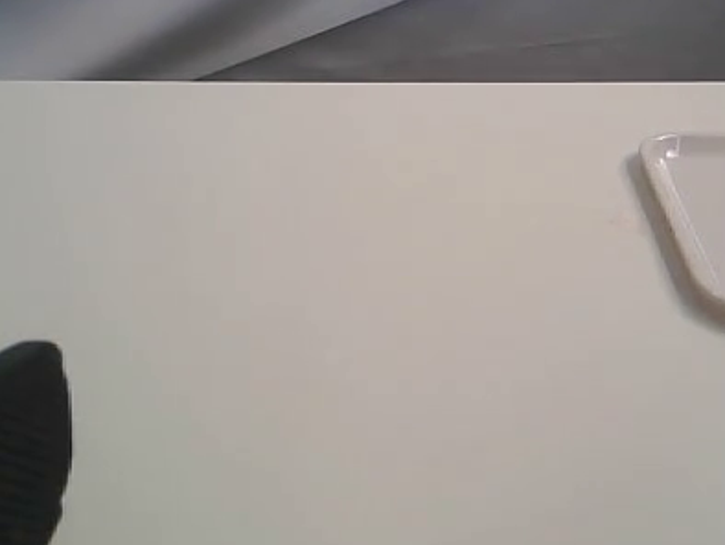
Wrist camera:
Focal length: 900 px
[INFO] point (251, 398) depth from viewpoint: 15.9 inches.
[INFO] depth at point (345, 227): 20.2 inches.
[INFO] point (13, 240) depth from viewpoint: 20.1 inches.
